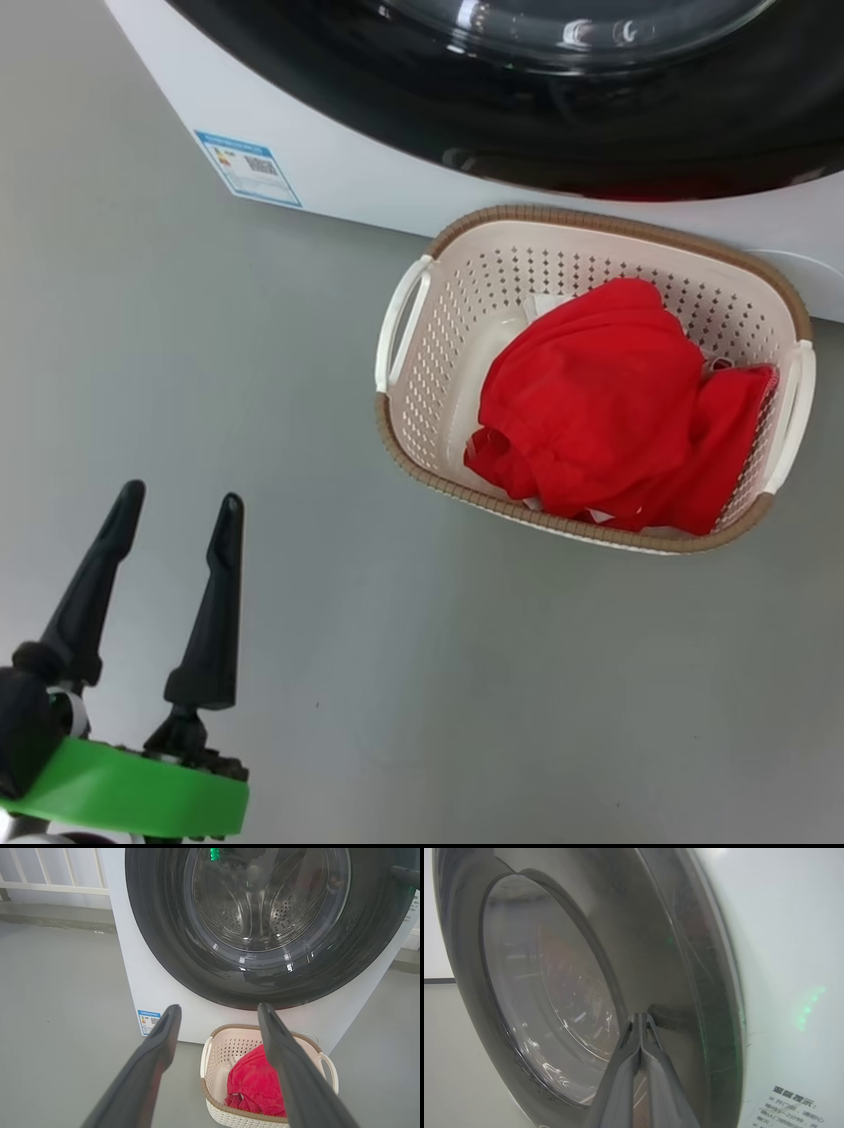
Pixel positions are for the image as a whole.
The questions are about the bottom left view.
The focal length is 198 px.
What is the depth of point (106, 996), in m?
0.86
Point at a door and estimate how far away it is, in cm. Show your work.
Pixel: (154, 917)
Edge pixels: (136, 923), (401, 923)
Apparent span = 401 - 136 = 265 px
Actual span ≈ 49.5 cm
Depth = focal length · actual span / apparent span = 198 · 49.5 / 265 = 37.0 cm
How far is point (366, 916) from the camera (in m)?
0.35
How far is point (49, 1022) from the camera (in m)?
0.72
